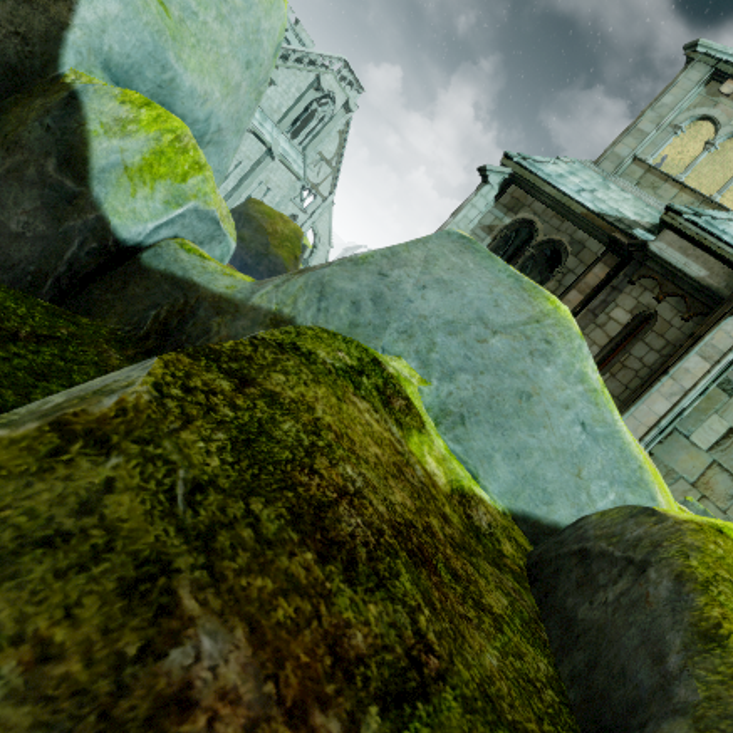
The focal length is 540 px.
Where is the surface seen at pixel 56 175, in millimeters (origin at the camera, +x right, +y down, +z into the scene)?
(-1498, -928, 2598)

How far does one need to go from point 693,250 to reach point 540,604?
410 inches

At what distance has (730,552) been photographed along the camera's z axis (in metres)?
1.20

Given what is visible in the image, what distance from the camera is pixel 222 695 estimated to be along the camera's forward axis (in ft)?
1.85

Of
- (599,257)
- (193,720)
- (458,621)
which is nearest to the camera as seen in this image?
(193,720)

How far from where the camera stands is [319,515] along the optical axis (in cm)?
89

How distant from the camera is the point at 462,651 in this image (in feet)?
2.86

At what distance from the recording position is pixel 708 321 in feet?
30.7

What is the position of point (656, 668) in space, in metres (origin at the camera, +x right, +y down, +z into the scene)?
(0.52, 0.53, 0.96)

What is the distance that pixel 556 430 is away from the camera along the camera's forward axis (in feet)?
7.53

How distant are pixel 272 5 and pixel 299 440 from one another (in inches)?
155

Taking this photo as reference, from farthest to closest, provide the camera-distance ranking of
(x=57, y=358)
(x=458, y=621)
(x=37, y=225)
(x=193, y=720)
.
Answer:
(x=37, y=225)
(x=57, y=358)
(x=458, y=621)
(x=193, y=720)

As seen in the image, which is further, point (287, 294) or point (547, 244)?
point (547, 244)

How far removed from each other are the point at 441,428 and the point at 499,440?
24 centimetres

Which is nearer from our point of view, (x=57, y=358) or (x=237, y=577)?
(x=237, y=577)

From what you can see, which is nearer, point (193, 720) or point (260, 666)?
point (193, 720)

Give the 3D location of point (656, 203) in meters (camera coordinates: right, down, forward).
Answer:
(7.44, -4.18, 13.44)

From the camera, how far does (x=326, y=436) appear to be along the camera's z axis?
3.78 feet

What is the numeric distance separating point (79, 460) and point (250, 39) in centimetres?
396

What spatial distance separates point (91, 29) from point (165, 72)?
479 mm

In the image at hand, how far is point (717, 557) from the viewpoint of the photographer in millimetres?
1154

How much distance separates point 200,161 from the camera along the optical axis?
118 inches

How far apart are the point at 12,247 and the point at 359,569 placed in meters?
2.56
